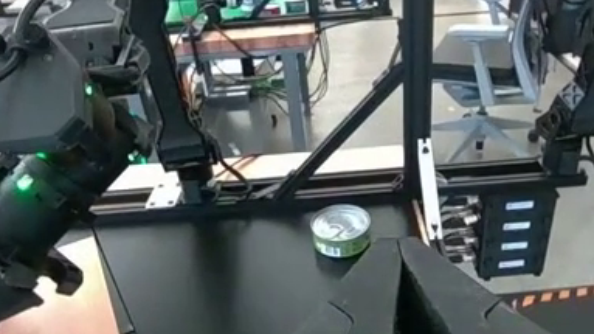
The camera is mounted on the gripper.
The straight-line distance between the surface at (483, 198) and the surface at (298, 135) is 1396 mm.
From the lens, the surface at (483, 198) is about 799 mm away.
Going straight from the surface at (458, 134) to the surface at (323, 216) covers 1952 mm.
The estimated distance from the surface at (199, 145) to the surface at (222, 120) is 2164 mm.
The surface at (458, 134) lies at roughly 2514 mm from the camera.
